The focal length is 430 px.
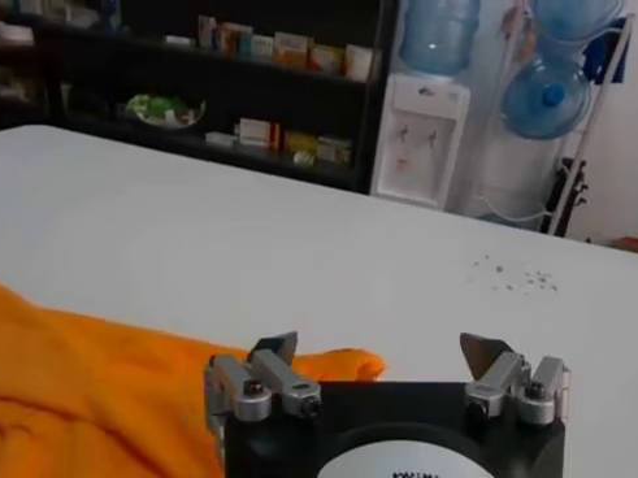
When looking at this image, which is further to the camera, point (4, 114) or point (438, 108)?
point (4, 114)

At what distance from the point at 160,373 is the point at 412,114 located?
4.472 ft

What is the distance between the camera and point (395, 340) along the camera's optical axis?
404 mm

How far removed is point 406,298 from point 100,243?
351mm

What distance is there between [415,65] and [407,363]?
139.6 cm

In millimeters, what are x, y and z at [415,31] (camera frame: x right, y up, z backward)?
(338, 723, -1478)

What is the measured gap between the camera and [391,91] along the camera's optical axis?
148.6 cm

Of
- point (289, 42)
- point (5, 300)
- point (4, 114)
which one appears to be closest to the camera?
point (5, 300)

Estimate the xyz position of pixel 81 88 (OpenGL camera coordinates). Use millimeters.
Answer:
(-1127, 715, -2163)

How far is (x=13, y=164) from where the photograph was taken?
68.9 centimetres

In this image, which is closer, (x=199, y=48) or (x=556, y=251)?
(x=556, y=251)

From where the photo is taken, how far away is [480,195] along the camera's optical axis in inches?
73.96

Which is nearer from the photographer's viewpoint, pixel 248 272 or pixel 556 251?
pixel 248 272

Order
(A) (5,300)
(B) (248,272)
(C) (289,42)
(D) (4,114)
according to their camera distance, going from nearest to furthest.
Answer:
(A) (5,300)
(B) (248,272)
(C) (289,42)
(D) (4,114)

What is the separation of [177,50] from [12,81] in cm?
110.3

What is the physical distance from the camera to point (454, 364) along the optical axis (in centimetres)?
38.2

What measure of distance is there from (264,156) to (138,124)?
612mm

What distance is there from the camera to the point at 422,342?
1.332 ft

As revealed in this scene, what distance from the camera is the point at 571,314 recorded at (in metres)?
0.465

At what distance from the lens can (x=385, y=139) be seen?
5.163 ft

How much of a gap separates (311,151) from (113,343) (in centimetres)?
163.5

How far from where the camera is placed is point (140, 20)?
6.687ft

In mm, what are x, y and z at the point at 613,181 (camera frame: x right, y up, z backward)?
(1250, 245, -1705)
